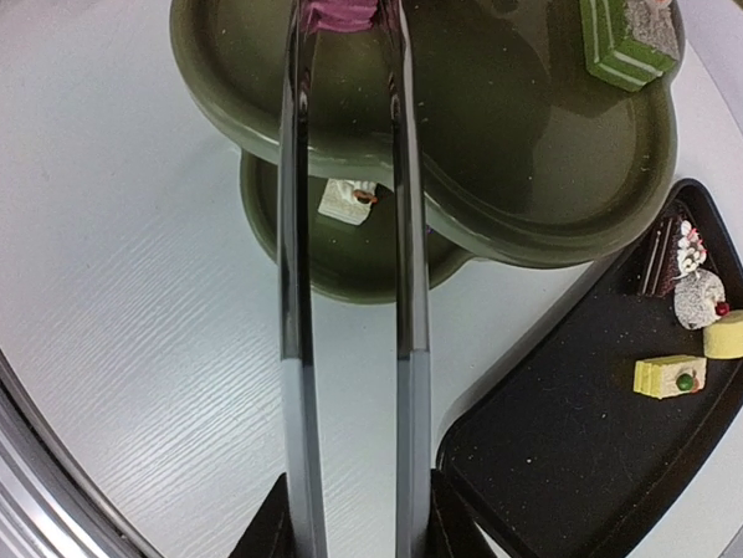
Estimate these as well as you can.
If objects were handed over in order from the top of the image to the bottom, which of the yellow roll or the green cake at [623, 26] would be handed over last? Format: JSON
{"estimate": "the yellow roll"}
Pushing it away from the image centre, which direction does the yellow roll go: left or right? Format: JSON
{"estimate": "right"}
Would the chocolate cake at [657, 261] lead if the chocolate cake at [657, 261] and the green cake at [623, 26] got reeled in toward the camera together? Format: JSON
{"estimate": "no"}
In which direction, left or right, would the yellow roll travel across the frame if it were brought toward the middle? Format: JSON
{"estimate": "left"}
If the green cake at [623, 26] were moved to the opposite side of the gripper, would it then be to the left of the gripper from the camera's view? Format: JSON
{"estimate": "yes"}
